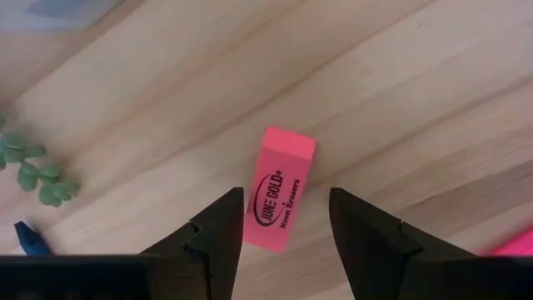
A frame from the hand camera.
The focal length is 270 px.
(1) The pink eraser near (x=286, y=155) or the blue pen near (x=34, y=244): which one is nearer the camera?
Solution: The pink eraser
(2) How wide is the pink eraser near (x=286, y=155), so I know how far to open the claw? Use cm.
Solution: 1.9 cm
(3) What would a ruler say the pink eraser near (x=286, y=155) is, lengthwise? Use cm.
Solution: 5.0 cm
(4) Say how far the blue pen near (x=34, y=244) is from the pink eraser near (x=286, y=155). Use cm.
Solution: 14.0 cm
